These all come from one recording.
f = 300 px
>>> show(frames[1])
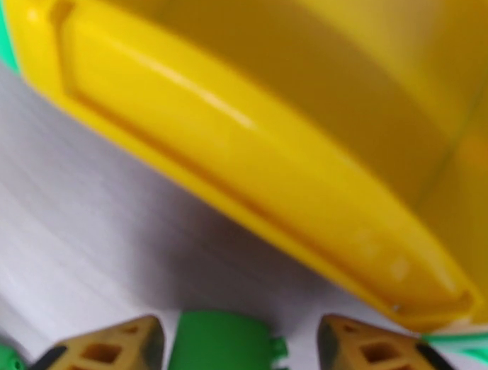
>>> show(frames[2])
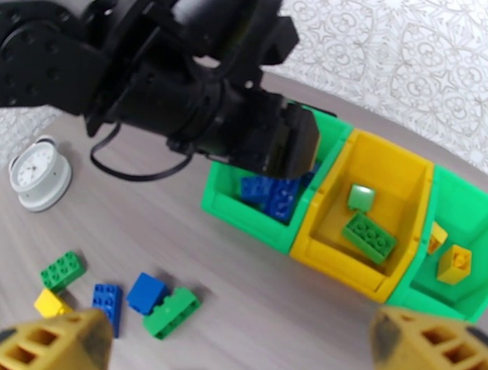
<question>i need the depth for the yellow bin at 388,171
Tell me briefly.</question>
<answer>Looks like 364 mm.</answer>
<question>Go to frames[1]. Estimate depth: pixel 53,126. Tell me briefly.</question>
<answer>It's 83 mm away.</answer>
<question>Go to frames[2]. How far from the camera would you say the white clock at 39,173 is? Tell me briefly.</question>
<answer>It's roughly 383 mm from the lens.</answer>
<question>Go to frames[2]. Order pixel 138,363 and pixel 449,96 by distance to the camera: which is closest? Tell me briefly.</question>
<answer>Pixel 138,363 is closest.</answer>
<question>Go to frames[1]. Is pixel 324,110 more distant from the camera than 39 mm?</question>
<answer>Yes.</answer>
